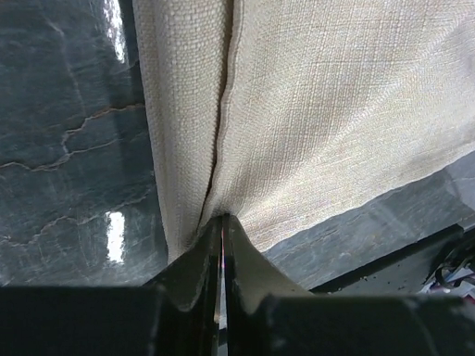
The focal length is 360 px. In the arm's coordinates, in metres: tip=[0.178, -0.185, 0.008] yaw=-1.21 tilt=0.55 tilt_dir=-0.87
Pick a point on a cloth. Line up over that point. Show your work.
Cloth: at (365, 73)
Spot straight below the gripper: (215, 217)
Offset right in the image ≈ 0.065 m
Offset up in the image ≈ 0.051 m
Image right, in the arm's axes = (cos(yaw), sin(yaw)) = (cos(-1.21), sin(-1.21)) = (0.353, -0.936)
Image up, in the arm's axes = (-sin(yaw), cos(yaw)) = (0.936, 0.353)
Move = offset right × image right + offset up × image up = 0.065 × (0.353, -0.936) + 0.051 × (0.936, 0.353) = (0.071, -0.043) m
Goal = tip + move = (0.178, -0.185) + (0.071, -0.043) = (0.249, -0.228) m
Length of the move = √(0.071² + (-0.043)²) = 0.083 m
Already lined up (within 0.02 m)? 0.083 ≥ 0.02, so no
